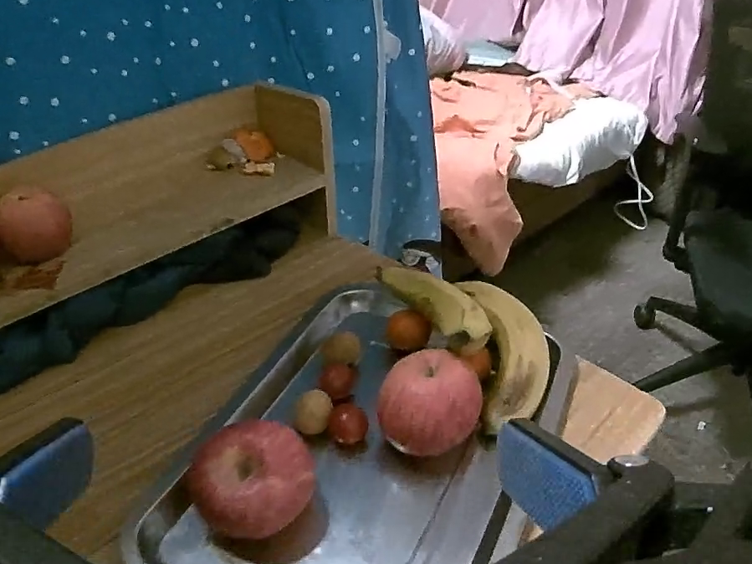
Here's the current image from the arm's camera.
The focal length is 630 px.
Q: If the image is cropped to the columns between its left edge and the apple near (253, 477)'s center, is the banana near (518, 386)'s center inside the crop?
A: no
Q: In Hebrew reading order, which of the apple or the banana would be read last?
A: the apple
